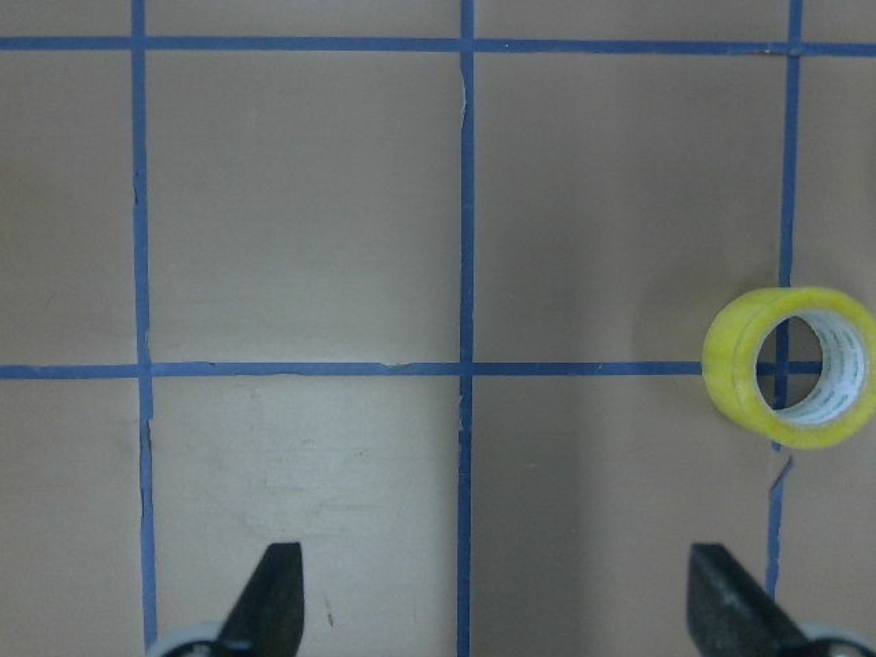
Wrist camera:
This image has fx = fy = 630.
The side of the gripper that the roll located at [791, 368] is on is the right.
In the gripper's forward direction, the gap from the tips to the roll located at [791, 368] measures 33.5 centimeters.
